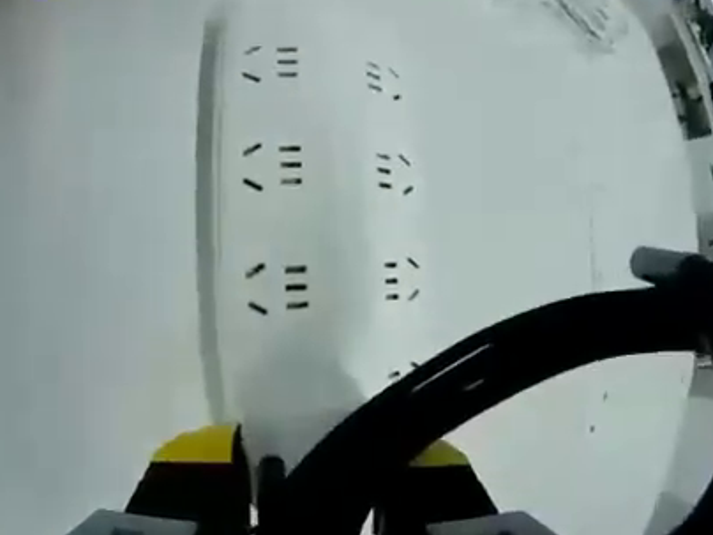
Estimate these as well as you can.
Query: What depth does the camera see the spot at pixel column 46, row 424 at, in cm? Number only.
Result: 11.5
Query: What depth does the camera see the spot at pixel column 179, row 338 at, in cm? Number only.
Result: 14.5
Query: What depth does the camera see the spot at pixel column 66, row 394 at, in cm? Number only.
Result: 12.1
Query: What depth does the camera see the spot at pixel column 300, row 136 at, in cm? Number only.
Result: 14.7
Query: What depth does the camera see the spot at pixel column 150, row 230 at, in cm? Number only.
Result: 14.0
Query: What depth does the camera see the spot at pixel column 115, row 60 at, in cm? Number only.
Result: 13.0
